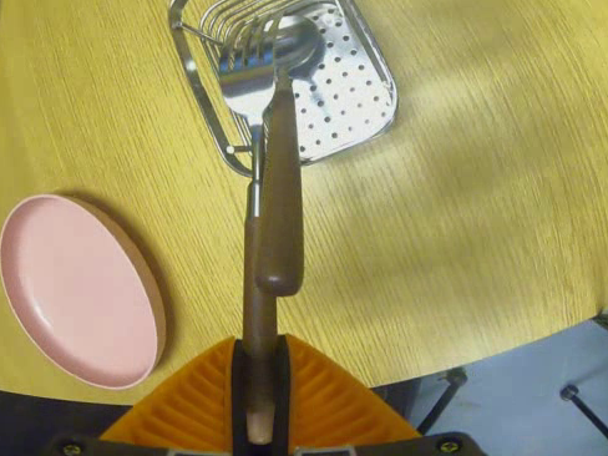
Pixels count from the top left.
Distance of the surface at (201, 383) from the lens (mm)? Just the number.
110
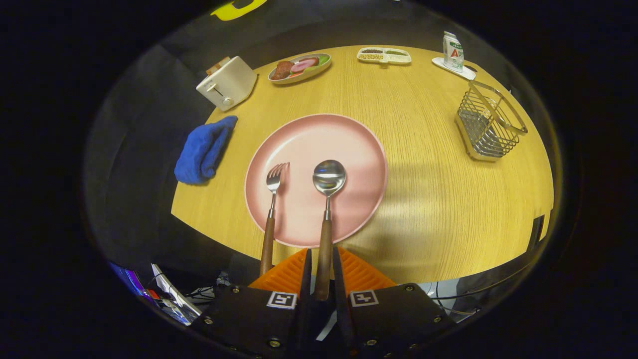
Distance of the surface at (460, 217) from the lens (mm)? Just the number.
156
